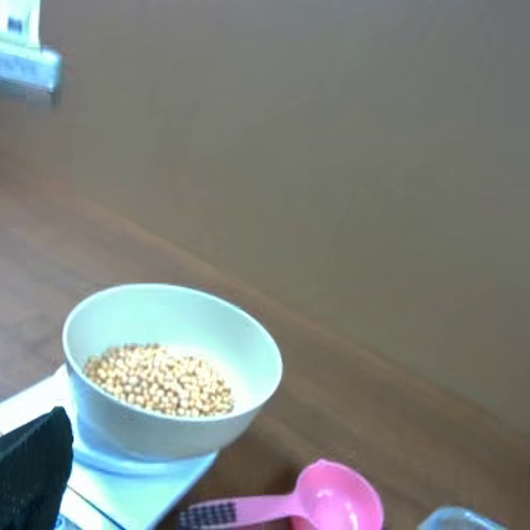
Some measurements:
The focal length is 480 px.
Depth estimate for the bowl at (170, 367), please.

Roughly 40.3 cm

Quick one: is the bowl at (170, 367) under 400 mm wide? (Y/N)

Y

